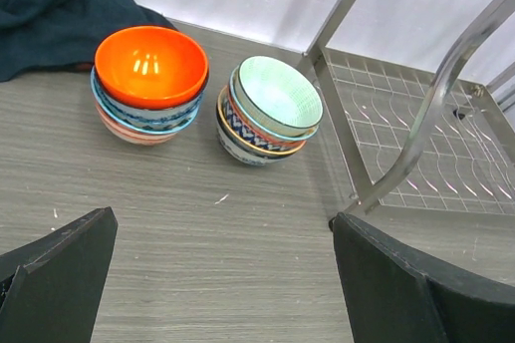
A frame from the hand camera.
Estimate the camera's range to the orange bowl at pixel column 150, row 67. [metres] 0.421 m.
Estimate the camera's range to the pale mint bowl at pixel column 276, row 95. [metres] 0.508 m.
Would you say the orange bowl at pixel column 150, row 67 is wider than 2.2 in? yes
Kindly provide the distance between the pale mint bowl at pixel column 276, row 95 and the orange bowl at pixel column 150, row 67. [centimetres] About 17.1 cm apart.
